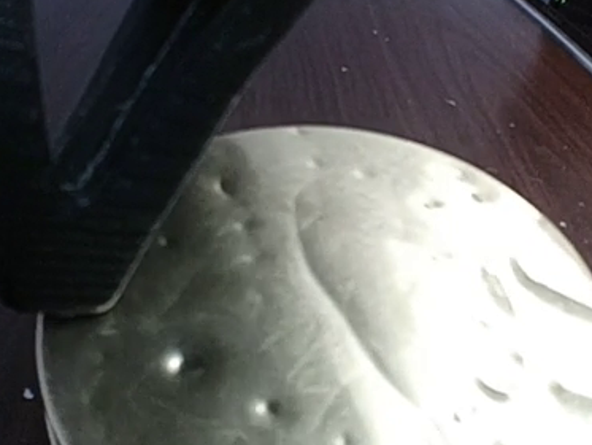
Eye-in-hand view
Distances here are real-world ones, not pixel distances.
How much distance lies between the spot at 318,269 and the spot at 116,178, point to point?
3.1 centimeters
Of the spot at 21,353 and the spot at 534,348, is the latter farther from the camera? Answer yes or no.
no
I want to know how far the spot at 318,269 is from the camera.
7.6 centimeters
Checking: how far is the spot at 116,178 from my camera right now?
6.3 centimeters
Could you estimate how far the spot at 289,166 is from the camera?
9.0 centimeters
